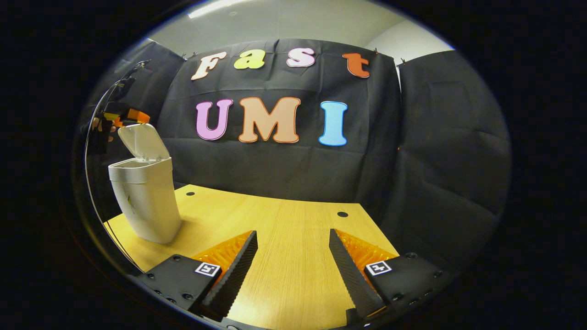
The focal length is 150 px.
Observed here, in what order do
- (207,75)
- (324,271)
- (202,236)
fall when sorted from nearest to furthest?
(324,271) < (202,236) < (207,75)

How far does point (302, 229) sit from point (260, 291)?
350mm

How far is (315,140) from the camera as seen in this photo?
777mm

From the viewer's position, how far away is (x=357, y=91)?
0.680 m

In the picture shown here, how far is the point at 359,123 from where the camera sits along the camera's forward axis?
2.392 feet

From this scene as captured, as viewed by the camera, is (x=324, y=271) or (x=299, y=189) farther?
(x=299, y=189)

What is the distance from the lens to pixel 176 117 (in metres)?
0.732

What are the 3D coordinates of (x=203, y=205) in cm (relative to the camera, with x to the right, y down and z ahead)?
(-42.9, 14.9, 67.4)

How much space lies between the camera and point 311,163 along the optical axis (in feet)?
2.666

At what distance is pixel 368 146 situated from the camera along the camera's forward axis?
755 millimetres

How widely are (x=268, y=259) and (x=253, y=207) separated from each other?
0.374 meters

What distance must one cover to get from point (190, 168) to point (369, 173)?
1.149m

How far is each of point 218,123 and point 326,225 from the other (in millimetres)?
864

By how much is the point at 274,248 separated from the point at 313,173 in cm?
51.7

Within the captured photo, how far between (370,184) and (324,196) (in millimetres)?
296

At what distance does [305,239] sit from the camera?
511mm

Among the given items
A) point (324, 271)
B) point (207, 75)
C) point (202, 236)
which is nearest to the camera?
point (324, 271)

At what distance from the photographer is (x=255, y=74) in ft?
2.341

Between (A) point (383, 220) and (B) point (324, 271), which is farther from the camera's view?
(A) point (383, 220)

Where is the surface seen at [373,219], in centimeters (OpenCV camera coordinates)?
(58.8, 31.0, 88.4)

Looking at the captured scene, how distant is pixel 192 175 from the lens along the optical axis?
886 mm

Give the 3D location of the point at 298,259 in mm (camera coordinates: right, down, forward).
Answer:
(33, 276, 397)
